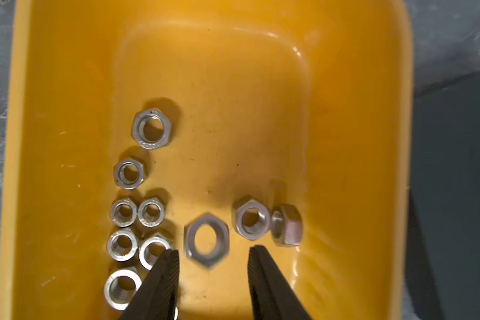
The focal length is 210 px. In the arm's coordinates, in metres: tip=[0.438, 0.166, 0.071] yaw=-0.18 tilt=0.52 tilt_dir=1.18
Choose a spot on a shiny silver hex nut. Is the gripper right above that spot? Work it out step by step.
Shiny silver hex nut: at (287, 224)
Where the gripper would land: (206, 228)
Offset right in the image ~ 0.050 m
Offset up in the image ~ 0.006 m
Image right, in the arm's axes = (cos(yaw), sin(yaw)) = (cos(-0.18), sin(-0.18)) = (0.984, -0.179)
Image up, in the arm's axes = (-sin(yaw), cos(yaw)) = (0.179, 0.984)
Move = offset right * image right + offset up * image up = 0.050 * (0.984, -0.179) + 0.006 * (0.179, 0.984) = (0.050, -0.003) m
Target = tip + move = (0.438, 0.166) + (0.050, -0.003) = (0.488, 0.163) m
Length of the move = sqrt(0.050**2 + (-0.003)**2) = 0.050 m
Lined up (within 0.02 m)? 0.050 >= 0.02, so no
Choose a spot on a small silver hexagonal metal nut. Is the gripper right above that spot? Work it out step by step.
Small silver hexagonal metal nut: at (151, 114)
Where the gripper would land: (206, 228)
Offset right in the image ~ -0.036 m
Offset up in the image ~ 0.071 m
Image right, in the arm's axes = (cos(yaw), sin(yaw)) = (cos(-0.18), sin(-0.18)) = (0.984, -0.179)
Image up, in the arm's axes = (-sin(yaw), cos(yaw)) = (0.179, 0.984)
Move = offset right * image right + offset up * image up = -0.036 * (0.984, -0.179) + 0.071 * (0.179, 0.984) = (-0.023, 0.076) m
Target = tip + move = (0.438, 0.166) + (-0.023, 0.076) = (0.415, 0.242) m
Length of the move = sqrt((-0.023)**2 + 0.076**2) = 0.079 m
Lined up (within 0.02 m)? 0.079 >= 0.02, so no
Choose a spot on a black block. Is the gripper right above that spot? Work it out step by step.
Black block: at (465, 228)
Where the gripper would land: (206, 228)
Offset right in the image ~ 0.180 m
Offset up in the image ~ 0.000 m
Image right, in the arm's axes = (cos(yaw), sin(yaw)) = (cos(-0.18), sin(-0.18)) = (0.984, -0.179)
Image up, in the arm's axes = (-sin(yaw), cos(yaw)) = (0.179, 0.984)
Move = offset right * image right + offset up * image up = 0.180 * (0.984, -0.179) + 0.000 * (0.179, 0.984) = (0.177, -0.032) m
Target = tip + move = (0.438, 0.166) + (0.177, -0.032) = (0.615, 0.134) m
Length of the move = sqrt(0.177**2 + (-0.032)**2) = 0.180 m
Lined up (within 0.02 m)? 0.180 >= 0.02, so no
